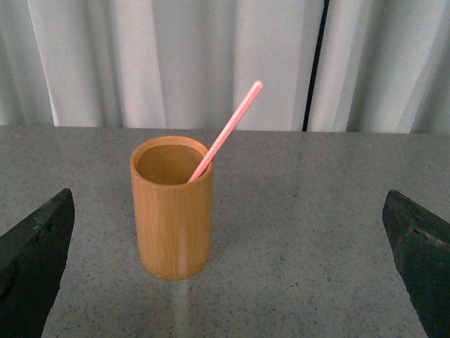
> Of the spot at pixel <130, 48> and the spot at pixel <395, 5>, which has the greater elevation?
The spot at pixel <395, 5>.
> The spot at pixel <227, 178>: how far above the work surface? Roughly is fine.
Approx. 0mm.
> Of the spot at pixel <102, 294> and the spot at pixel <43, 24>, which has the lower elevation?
The spot at pixel <102, 294>.
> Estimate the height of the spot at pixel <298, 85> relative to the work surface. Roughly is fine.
Approx. 87mm.
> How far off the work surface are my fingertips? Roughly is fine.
Approx. 273mm.
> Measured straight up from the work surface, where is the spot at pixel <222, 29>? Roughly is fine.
Approx. 173mm.
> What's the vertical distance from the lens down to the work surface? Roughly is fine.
Approx. 341mm.
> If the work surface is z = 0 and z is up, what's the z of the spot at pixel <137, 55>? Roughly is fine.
Approx. 138mm.
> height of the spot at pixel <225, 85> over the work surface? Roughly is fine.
Approx. 73mm.
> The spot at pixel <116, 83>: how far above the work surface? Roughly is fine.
Approx. 71mm.
